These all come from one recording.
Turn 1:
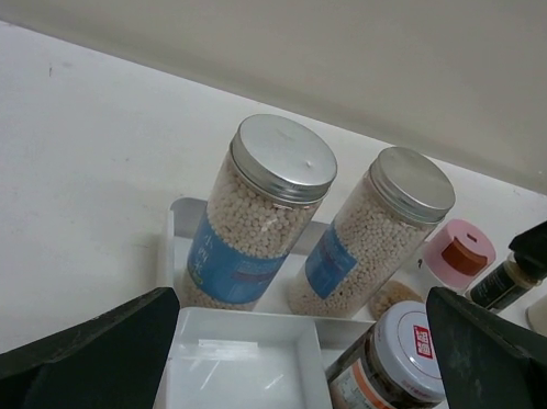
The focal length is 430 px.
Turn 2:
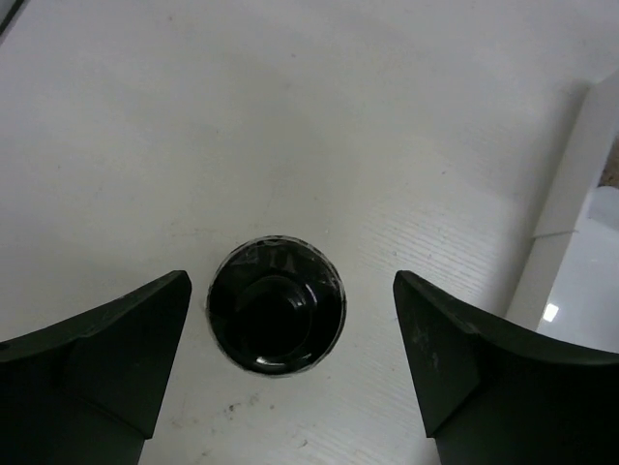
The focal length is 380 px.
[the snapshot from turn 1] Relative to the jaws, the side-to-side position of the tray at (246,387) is 4.1 centimeters to the left.
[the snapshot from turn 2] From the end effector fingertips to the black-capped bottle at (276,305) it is 1.5 centimeters.
